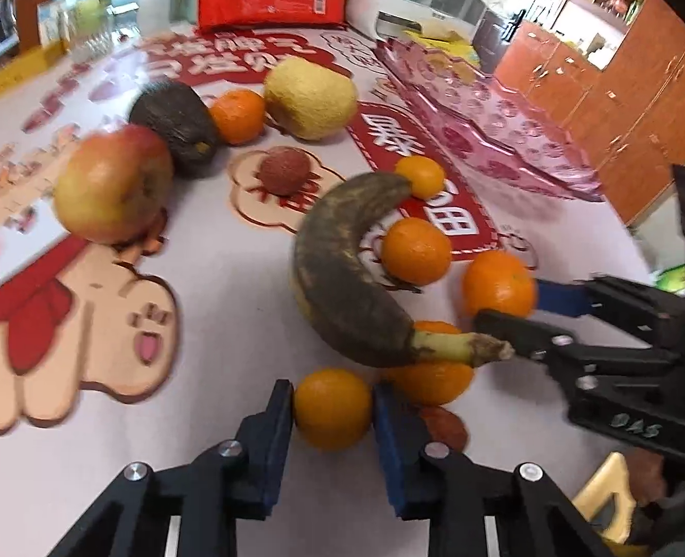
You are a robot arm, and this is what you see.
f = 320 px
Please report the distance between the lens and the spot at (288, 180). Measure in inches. 7.1
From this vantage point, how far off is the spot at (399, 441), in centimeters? 7.9
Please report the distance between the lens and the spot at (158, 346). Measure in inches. 5.0
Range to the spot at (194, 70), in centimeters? 28.3
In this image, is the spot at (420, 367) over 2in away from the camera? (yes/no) Yes.
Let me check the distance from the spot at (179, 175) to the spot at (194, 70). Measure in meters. 0.211
